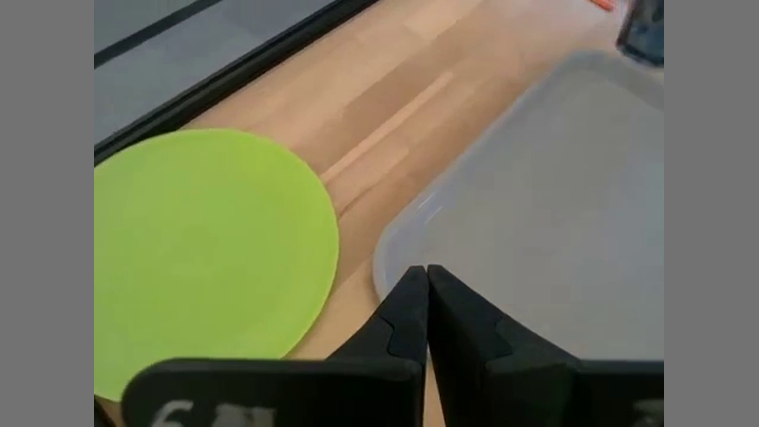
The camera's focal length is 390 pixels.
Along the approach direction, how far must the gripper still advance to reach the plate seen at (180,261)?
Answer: About 207 mm, forward only.
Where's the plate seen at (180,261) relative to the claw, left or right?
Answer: That's left.
